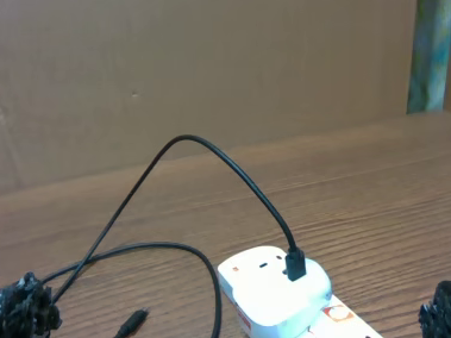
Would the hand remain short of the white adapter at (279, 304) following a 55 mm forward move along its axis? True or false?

true

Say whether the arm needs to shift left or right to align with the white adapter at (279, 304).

right

